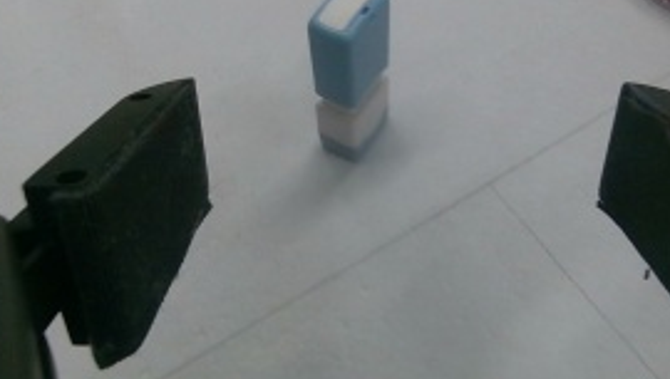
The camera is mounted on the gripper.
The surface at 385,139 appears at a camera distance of nineteen centimetres.
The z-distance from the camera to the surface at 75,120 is twenty centimetres.
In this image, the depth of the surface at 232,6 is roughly twenty-three centimetres.
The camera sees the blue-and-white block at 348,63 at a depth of fourteen centimetres.
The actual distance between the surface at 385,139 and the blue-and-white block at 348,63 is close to five centimetres.
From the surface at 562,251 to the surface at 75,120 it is eighteen centimetres.
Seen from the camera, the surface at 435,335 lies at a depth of fifteen centimetres.
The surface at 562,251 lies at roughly sixteen centimetres from the camera.
